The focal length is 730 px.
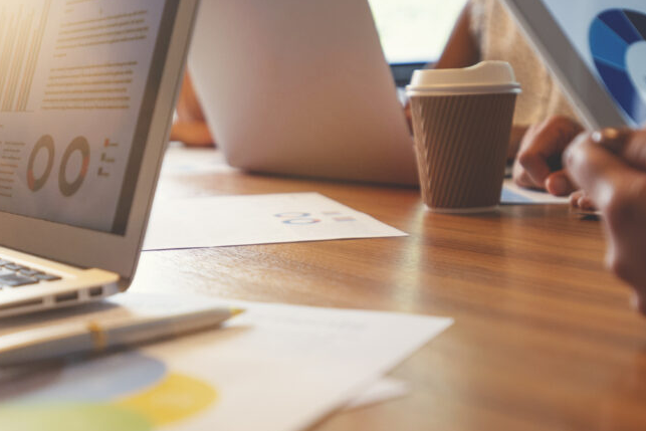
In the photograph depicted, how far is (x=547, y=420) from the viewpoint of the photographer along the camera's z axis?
0.28 metres

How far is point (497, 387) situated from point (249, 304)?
0.18 meters

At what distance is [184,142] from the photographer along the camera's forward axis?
1.81 m

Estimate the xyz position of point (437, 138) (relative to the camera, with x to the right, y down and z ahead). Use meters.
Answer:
(0.11, -0.08, 0.75)

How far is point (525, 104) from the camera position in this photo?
184 centimetres

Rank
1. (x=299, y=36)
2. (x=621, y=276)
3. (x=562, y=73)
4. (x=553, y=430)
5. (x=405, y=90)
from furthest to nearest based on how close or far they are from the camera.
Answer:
(x=299, y=36), (x=405, y=90), (x=562, y=73), (x=621, y=276), (x=553, y=430)

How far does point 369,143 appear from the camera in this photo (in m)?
0.99

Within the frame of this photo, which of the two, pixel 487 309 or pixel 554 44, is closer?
pixel 487 309

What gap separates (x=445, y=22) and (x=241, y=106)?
1.77 m

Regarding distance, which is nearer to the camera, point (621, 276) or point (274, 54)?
point (621, 276)

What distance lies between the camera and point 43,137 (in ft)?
1.91

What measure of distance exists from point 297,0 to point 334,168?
24 cm

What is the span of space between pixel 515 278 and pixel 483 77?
0.28m

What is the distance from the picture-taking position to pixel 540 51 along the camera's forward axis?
2.13ft

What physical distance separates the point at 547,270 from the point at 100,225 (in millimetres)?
309

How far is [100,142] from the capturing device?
510 mm

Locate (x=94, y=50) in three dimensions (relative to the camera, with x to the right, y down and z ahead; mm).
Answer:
(-171, -124, 546)

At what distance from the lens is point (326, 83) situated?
3.18 ft

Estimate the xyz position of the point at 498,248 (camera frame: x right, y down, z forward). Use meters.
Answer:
(0.14, 0.03, 0.60)

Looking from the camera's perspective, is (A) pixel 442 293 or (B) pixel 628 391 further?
(A) pixel 442 293

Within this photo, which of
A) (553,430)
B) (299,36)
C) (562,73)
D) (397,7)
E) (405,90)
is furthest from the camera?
(397,7)

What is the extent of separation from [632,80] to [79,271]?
49 cm

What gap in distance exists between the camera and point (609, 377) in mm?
323
